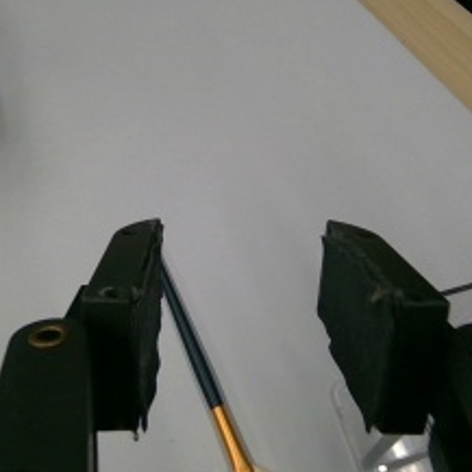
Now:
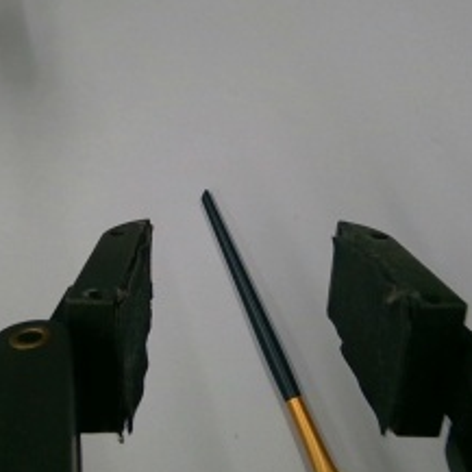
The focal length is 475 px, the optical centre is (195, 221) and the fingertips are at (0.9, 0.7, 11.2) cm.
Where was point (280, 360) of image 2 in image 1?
[207, 375]
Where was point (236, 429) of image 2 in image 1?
[171, 434]
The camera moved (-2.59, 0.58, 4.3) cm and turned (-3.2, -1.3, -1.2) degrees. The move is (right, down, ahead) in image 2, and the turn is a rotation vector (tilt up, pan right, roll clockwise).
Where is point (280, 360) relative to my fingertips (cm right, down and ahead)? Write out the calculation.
Match in image 1: (207, 375)
Lens distortion: small
With the camera's turn undone = (207, 375) rotated by (3.2, 1.3, 1.2) degrees = (215, 347)
Parallax in x = 215 - 280 = -65 px
Pixels from centre = 215 - 195 = 20 px
Depth = (focal length * move right - pixels from centre * move ahead) / parallax = (475 * (-2.59) - 20 * 4.3) / (-65) = (-1230.25 - 86) / (-65) = -1316.25 / (-65) = 20.2 cm
Right of the camera = (x - centre x) * depth / focal length = (280 - 195) * 20.2 / 475 = 3.6 cm
Down from the camera = (y - centre y) * depth / focal length = (360 - 221) * 20.2 / 475 = 5.9 cm
From the fingertips = (right, down, depth) - fingertips = (3.6, 5.9, 20.2) - (0.9, 0.7, 11.2) = (2.7, 5.2, 9.0) cm
Between the fingers? no
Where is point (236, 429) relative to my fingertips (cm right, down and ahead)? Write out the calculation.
Match in image 1: (171, 434)
Lens distortion: small
With the camera's turn undone = (171, 434) rotated by (3.2, 1.3, 1.2) degrees = (178, 402)
Parallax in x = 178 - 236 = -58 px
Pixels from centre = 178 - 195 = -17 px
Depth = (focal length * move right - pixels from centre * move ahead) / parallax = (475 * (-2.59) - (-17) * 4.3) / (-58) = (-1230.25 - (-73.1)) / (-58) = -1157.15 / (-58) = 20.0 cm
Right of the camera = (x - centre x) * depth / focal length = (236 - 195) * 20.0 / 475 = 1.7 cm
Down from the camera = (y - centre y) * depth / focal length = (429 - 221) * 20.0 / 475 = 8.8 cm
From the fingertips = (right, down, depth) - fingertips = (1.7, 8.8, 20.0) - (0.9, 0.7, 11.2) = (0.8, 8.1, 8.8) cm
Between the fingers? no
